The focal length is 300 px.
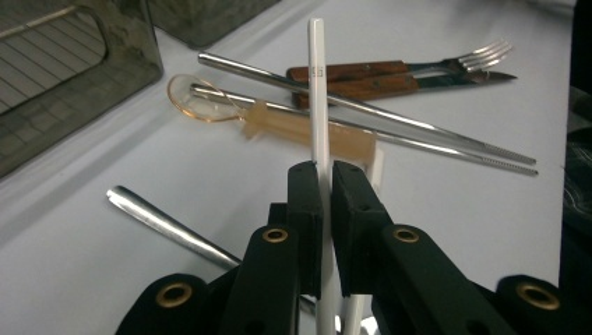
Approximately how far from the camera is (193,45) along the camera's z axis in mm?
225

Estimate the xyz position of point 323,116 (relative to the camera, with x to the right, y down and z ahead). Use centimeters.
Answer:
(1.1, -2.0, 12.2)

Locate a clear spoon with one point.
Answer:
[210, 98]

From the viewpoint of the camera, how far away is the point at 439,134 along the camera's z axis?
22.0 centimetres

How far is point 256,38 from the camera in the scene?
24.9 centimetres

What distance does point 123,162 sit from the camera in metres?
0.169

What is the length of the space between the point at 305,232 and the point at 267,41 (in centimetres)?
21.1

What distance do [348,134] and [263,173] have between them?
0.199 feet

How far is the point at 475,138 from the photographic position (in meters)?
0.223

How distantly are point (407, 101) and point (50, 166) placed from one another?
23.5cm

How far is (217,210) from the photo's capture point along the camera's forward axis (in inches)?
6.37

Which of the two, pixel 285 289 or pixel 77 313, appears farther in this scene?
pixel 77 313

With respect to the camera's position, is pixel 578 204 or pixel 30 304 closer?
pixel 30 304

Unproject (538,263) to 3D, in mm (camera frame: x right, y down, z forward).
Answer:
(139, 55, 173)

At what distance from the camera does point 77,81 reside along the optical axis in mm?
156

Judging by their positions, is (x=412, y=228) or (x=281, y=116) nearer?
(x=412, y=228)

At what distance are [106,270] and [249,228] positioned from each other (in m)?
0.067

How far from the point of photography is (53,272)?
13.4 cm
